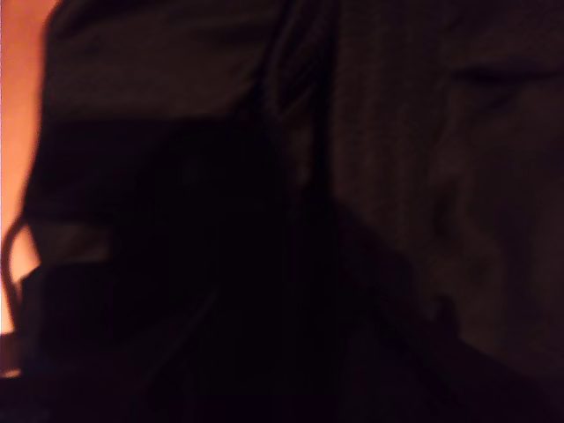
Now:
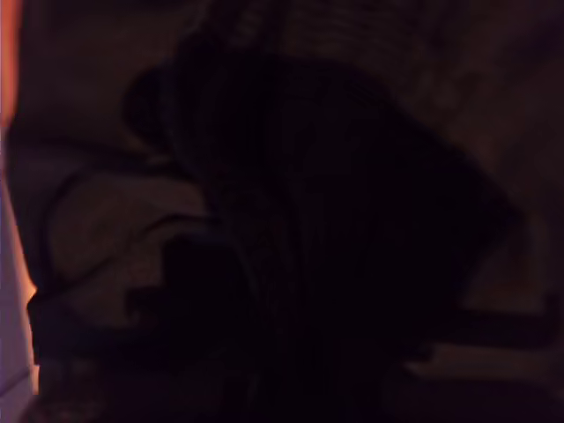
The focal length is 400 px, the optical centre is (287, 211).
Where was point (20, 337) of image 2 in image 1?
out of view
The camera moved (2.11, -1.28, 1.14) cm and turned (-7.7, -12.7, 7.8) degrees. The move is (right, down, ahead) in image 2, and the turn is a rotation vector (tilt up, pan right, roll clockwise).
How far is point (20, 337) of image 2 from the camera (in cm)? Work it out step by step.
Match in image 1: out of view, so can't triangulate
Depth ≈ 23.8 cm
